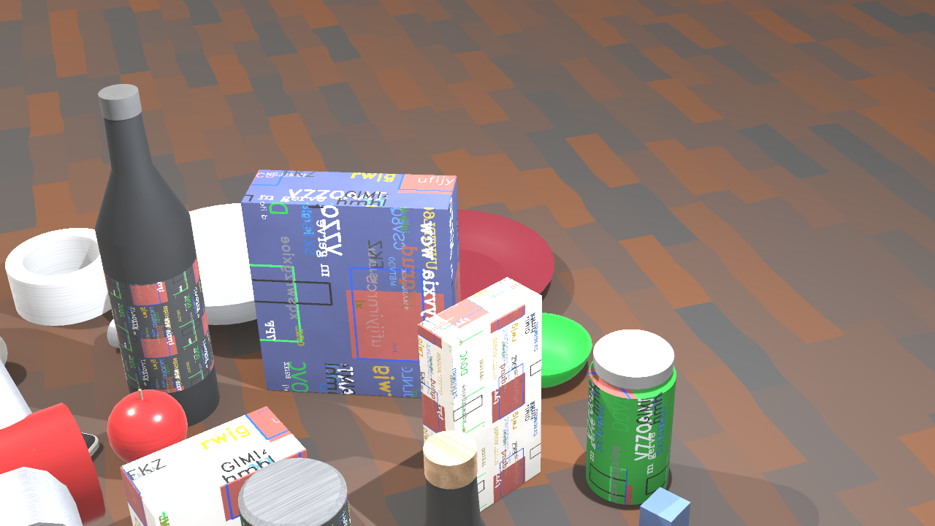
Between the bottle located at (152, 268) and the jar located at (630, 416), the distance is 39.4 cm.
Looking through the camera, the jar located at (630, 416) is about 92.0 cm away.
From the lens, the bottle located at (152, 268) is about 98.4 cm away.
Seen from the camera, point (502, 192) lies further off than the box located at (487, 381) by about 50.8 cm.
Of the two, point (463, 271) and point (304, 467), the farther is point (463, 271).
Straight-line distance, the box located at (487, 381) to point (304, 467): 15.0 cm.
